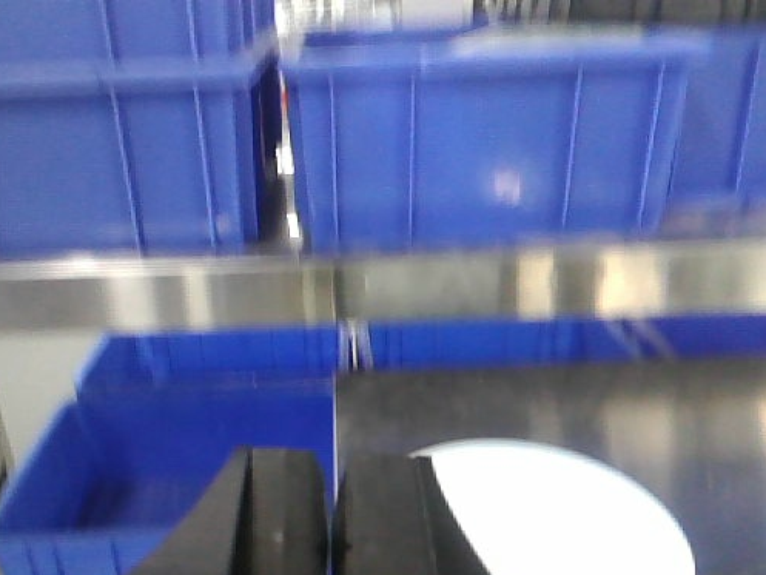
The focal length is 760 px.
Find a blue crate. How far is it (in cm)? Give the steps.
Location: (460, 139)
Endpoints: (294, 144), (677, 133)
Size in the image = sqrt((677 - 294)**2 + (144 - 133)**2) = 383 px
True size ~ 32.0 cm
Distance = focal length * true size / size in the image = 760 * 32.0 / 383 = 63.5 cm
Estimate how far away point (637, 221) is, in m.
0.668
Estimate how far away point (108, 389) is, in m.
1.166
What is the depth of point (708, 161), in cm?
74.8
